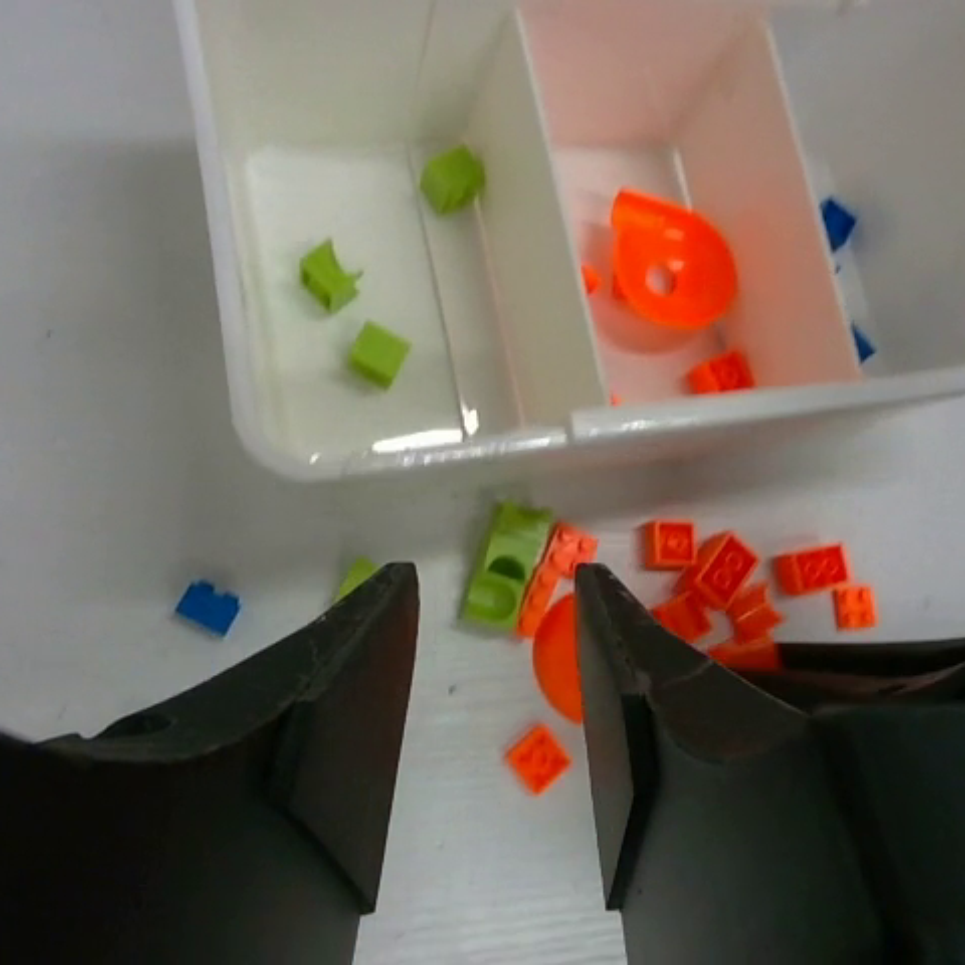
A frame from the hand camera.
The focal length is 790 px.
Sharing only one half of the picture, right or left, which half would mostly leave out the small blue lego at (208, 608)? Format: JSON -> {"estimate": "right"}
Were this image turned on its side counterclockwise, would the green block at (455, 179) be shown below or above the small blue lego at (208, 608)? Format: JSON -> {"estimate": "above"}
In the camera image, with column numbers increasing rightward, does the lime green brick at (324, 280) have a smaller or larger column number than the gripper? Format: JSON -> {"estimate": "smaller"}
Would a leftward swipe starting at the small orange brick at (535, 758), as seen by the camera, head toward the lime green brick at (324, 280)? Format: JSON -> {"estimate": "yes"}
